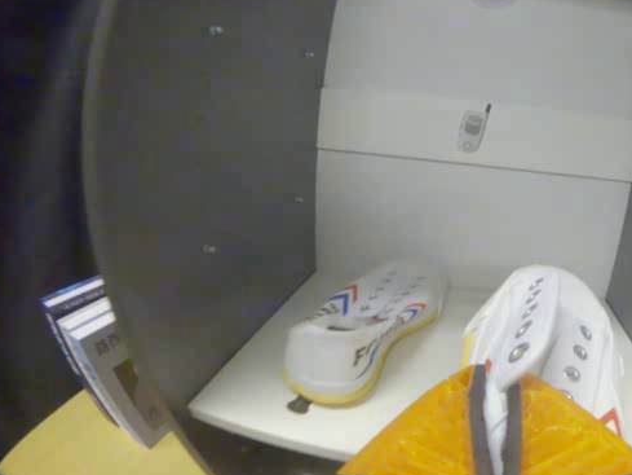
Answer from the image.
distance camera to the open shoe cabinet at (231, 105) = 0.303 m.
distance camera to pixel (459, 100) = 0.393 m.
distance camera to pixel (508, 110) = 0.376 m.
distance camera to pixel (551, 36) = 0.335 m.
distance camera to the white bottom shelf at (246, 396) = 0.287 m.
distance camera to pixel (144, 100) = 0.220 m.
